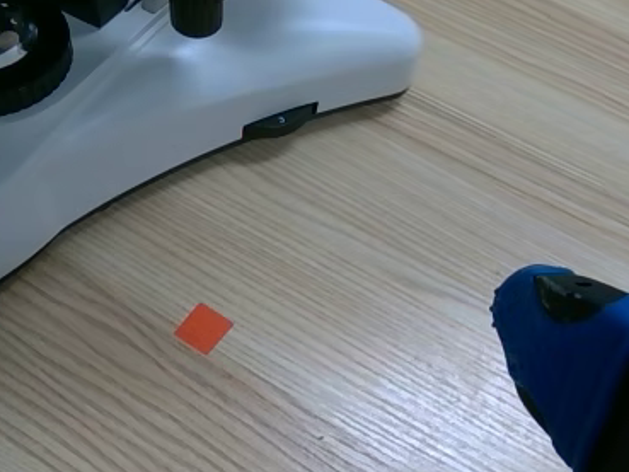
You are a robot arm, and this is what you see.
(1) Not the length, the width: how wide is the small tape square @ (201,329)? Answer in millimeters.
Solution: 19
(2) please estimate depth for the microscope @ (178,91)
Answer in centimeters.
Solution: 29.2
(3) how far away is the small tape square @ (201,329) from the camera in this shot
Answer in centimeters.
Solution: 29.9
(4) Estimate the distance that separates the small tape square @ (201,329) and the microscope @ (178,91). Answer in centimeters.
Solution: 10.6
